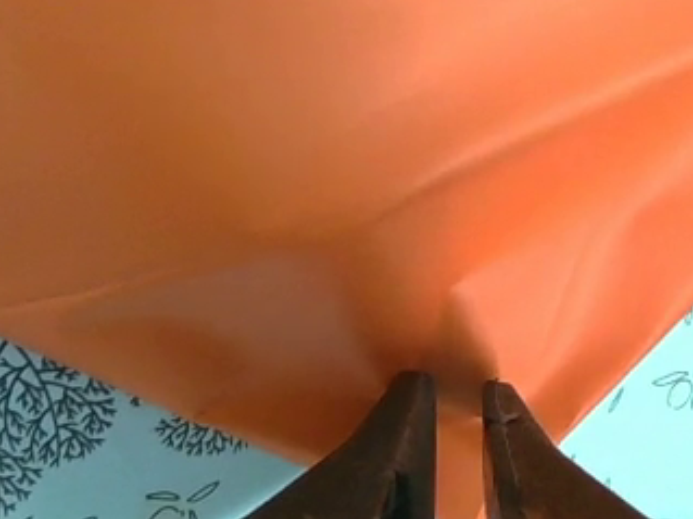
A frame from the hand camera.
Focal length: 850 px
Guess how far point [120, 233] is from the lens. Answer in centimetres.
12
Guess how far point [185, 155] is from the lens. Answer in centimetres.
12
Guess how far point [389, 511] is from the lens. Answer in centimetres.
9
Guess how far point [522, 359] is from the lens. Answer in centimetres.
16
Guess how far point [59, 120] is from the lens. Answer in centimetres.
11
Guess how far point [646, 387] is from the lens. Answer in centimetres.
18
